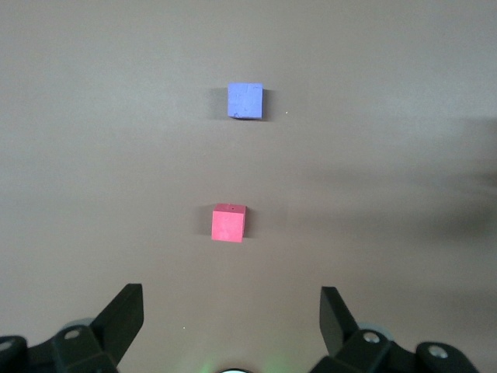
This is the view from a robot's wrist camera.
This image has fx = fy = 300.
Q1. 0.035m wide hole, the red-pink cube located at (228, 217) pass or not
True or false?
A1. false

